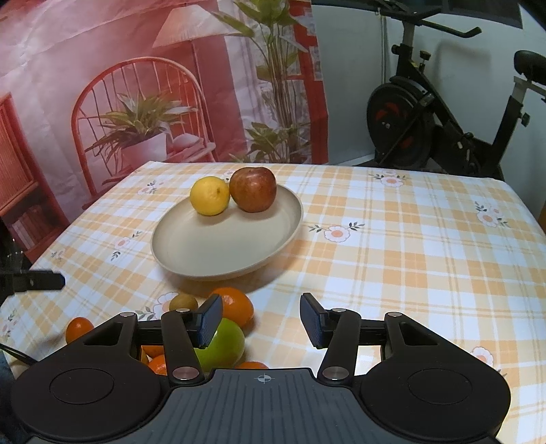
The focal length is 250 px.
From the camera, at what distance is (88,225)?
0.44 m

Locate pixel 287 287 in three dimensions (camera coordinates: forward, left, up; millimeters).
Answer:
(253, -26, -49)

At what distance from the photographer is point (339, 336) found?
0.08m

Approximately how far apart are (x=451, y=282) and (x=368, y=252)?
0.10m

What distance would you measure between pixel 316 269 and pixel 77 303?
1.049 ft

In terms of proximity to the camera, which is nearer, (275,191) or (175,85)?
(275,191)

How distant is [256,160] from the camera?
904 millimetres

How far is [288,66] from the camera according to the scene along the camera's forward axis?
0.76m

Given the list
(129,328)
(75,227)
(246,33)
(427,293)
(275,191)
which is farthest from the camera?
(246,33)

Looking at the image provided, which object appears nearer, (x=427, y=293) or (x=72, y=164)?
(x=427, y=293)

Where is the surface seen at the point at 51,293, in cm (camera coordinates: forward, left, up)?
(30.3, 34.3, -8.9)

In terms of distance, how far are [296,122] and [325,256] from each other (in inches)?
30.64

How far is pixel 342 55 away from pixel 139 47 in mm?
1087

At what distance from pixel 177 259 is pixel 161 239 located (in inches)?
1.71

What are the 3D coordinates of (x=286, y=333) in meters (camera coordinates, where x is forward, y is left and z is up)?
(0.213, -0.022, -0.083)

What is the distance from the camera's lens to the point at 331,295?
9.23 inches

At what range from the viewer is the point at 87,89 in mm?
477

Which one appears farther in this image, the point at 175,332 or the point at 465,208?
the point at 465,208

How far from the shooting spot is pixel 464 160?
30.47 inches

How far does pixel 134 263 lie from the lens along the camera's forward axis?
12.75 inches

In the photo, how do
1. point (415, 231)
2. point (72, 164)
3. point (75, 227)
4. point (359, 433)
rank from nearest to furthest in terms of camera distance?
1. point (359, 433)
2. point (415, 231)
3. point (75, 227)
4. point (72, 164)

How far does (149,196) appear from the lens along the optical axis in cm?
47.7

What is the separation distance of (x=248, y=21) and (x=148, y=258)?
78.6 cm
